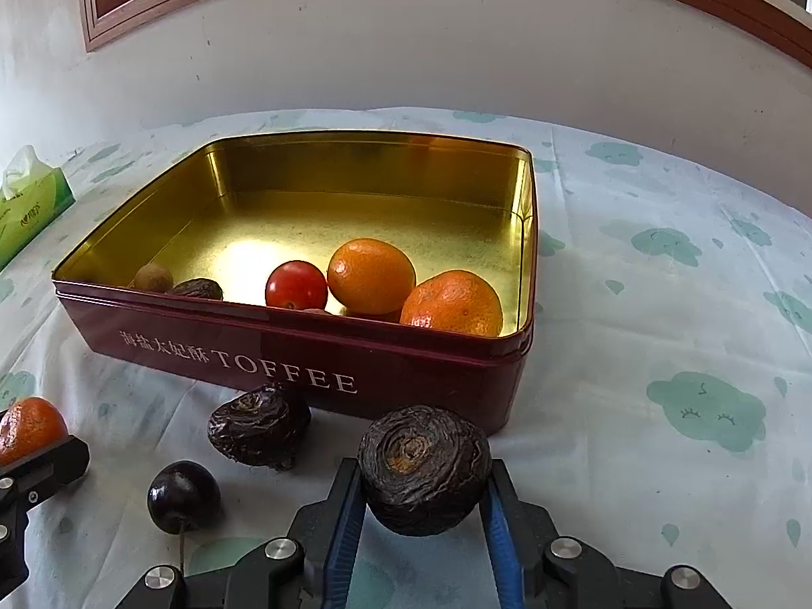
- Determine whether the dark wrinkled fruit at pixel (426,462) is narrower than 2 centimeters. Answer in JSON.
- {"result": false}
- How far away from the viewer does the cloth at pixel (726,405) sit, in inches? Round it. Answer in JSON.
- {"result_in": 6}
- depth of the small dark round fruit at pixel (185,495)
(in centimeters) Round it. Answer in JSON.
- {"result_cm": 11}
